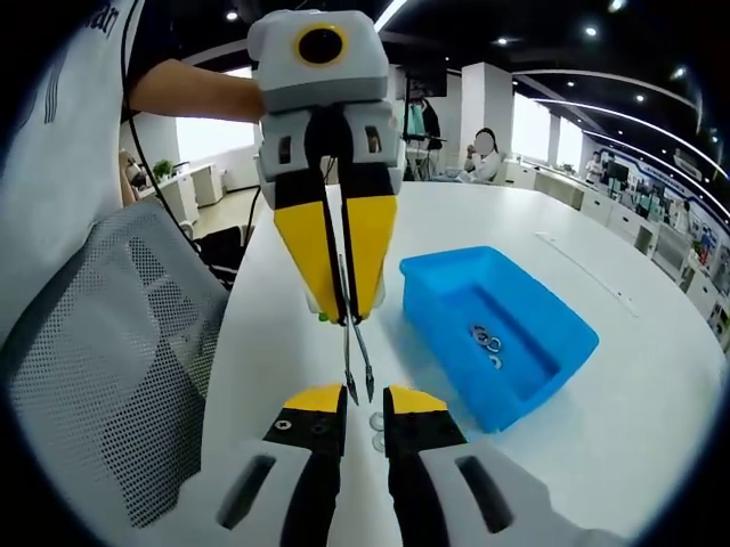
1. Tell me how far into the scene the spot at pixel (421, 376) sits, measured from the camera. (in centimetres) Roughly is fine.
Depth: 18 centimetres.
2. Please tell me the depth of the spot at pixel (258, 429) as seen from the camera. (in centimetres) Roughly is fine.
It's 13 centimetres away.
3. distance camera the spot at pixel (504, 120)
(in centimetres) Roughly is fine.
Around 298 centimetres.
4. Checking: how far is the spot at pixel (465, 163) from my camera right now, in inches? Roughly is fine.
Approximately 81 inches.
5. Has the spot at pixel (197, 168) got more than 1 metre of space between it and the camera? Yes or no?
Yes
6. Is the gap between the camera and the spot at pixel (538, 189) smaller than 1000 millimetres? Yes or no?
No
